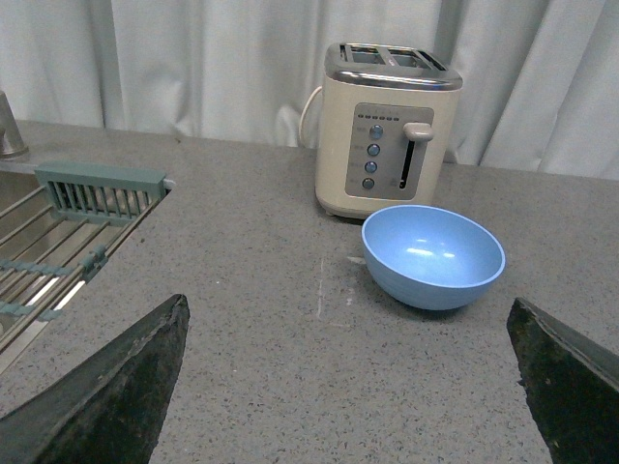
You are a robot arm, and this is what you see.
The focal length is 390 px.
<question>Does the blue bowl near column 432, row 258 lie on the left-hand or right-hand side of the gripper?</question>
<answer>Right.</answer>
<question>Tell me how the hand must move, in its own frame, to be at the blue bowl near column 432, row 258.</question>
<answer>Right: 5.0 inches, down: 6.6 inches, forward: 11.1 inches.</answer>
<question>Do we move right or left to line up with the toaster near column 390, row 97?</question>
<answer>Right.</answer>
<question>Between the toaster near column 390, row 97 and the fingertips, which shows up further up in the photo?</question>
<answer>The toaster near column 390, row 97.</answer>
